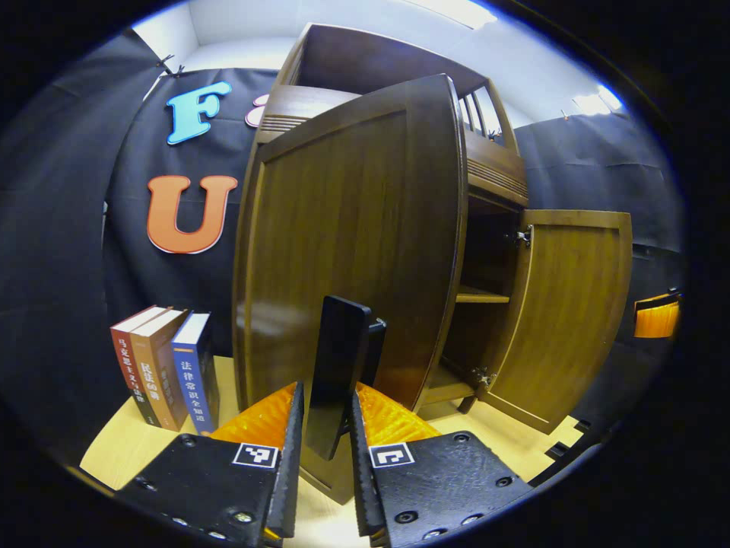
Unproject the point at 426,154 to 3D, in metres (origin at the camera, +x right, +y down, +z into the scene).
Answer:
(0.036, -0.075, 0.118)

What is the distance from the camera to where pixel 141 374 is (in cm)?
23.1

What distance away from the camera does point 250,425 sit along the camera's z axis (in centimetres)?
7.5

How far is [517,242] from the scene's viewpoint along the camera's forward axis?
1.459 ft

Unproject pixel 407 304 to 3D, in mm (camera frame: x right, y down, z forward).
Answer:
(23, 18, 129)

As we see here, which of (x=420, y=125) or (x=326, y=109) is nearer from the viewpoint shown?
(x=420, y=125)

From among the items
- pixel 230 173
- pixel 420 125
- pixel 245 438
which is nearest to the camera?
pixel 245 438

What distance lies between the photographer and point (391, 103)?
0.127 metres

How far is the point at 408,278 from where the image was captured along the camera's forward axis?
0.129m

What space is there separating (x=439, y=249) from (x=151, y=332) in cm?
39.4

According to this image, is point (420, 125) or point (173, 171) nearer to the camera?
point (420, 125)

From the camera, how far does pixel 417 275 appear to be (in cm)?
12.5

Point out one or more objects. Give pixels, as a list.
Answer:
- table (112, 449)

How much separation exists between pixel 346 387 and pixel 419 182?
0.126 meters

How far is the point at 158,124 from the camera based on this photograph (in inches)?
17.57

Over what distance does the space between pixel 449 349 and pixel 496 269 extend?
299mm

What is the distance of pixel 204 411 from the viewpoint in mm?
284

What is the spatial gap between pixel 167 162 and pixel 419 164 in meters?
0.836
